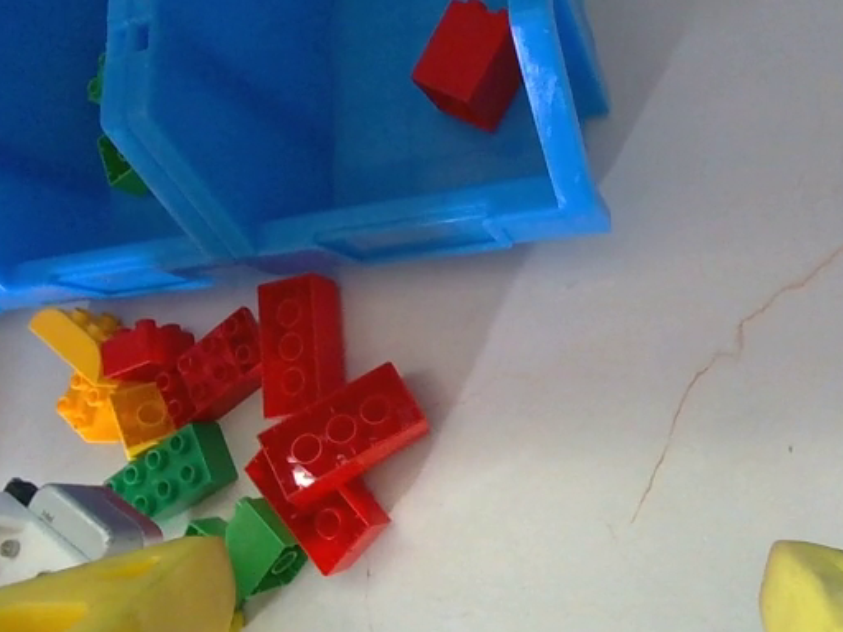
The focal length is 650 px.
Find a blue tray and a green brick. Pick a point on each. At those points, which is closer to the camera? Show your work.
Blue tray: pixel (264, 104), depth ≈ 27.6 cm
Green brick: pixel (180, 471), depth ≈ 30.5 cm
Comparison: 27.6 < 30.5
Closer: blue tray
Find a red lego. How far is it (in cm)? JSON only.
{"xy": [468, 71], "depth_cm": 26.7}
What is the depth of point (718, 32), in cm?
26.8
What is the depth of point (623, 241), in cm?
27.0
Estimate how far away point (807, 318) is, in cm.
24.1
